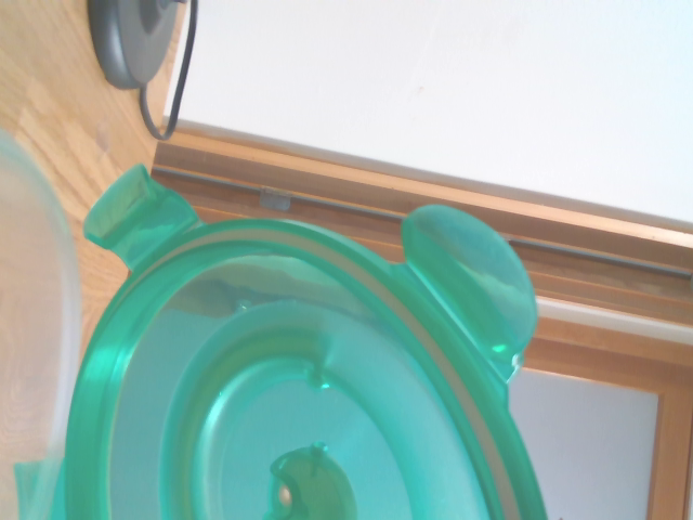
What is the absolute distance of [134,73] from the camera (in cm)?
42.7

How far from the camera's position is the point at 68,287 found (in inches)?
16.18

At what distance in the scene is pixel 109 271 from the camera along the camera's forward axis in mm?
498

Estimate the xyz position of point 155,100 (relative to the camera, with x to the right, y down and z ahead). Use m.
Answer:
(-0.149, -0.127, 0.517)

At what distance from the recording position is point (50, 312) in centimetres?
38.4

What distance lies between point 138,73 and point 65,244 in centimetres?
12.2

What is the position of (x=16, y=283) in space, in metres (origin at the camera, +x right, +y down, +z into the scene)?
(-0.167, 0.011, 0.336)

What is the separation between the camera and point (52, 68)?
34.1 centimetres

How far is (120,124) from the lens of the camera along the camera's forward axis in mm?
454

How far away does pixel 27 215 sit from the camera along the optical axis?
1.119 ft

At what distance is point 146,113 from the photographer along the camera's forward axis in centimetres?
49.3

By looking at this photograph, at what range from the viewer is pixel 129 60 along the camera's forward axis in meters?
0.408

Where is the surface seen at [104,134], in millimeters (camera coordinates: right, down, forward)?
(-156, -82, 428)
